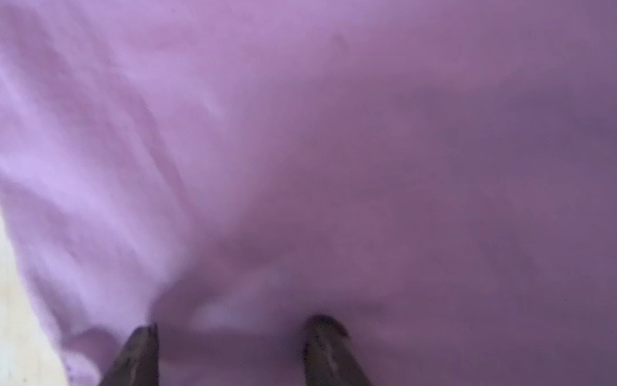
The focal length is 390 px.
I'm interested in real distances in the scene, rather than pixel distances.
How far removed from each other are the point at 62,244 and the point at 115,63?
5.1cm

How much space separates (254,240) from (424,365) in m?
0.047

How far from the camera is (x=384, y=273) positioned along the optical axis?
0.101 metres

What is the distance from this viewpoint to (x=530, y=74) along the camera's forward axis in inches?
3.66

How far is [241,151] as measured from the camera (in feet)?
0.316

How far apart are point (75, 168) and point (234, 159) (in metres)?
0.047

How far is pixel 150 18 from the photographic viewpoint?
0.307 feet

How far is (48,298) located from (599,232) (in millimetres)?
136

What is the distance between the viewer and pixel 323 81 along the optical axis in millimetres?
95

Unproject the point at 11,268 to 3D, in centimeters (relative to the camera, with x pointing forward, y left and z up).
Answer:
(12.1, 10.5, -2.6)

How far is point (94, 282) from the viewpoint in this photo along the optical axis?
0.330 ft

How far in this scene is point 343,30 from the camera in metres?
0.093

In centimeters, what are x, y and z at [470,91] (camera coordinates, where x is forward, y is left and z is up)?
(9.4, -3.5, 2.2)

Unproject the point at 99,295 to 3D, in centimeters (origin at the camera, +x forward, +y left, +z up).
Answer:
(10.1, 5.8, -2.7)

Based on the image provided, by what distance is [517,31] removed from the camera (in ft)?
0.301

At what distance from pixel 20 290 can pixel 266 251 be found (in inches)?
3.72

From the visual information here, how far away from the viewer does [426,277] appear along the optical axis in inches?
3.97

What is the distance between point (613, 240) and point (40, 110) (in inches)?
5.56
